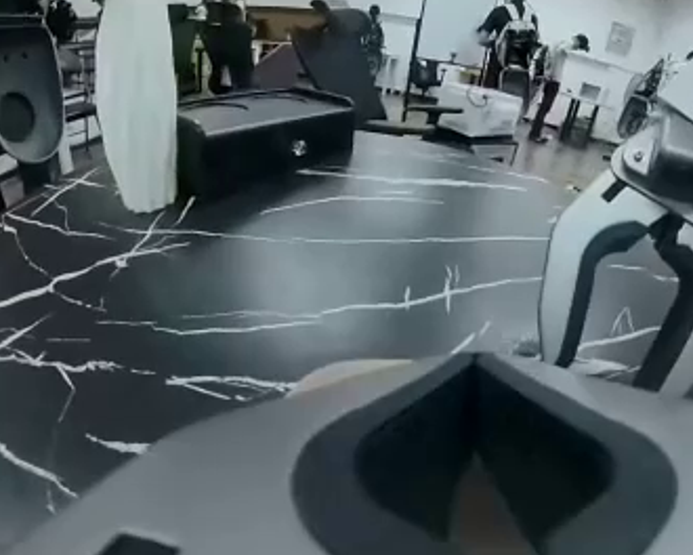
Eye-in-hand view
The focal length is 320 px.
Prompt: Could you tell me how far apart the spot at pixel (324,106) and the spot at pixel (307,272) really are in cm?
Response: approx. 29.2 cm

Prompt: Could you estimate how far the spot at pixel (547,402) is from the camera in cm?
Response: approx. 6.8 cm

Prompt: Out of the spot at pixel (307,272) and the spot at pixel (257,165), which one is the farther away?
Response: the spot at pixel (257,165)

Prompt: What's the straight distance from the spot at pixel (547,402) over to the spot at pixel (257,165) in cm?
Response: approx. 35.5 cm

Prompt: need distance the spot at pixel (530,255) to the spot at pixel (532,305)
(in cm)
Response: approx. 7.8 cm

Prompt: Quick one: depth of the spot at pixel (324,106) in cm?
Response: approx. 42.9 cm

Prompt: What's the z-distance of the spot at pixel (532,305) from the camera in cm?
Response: approx. 22.5 cm

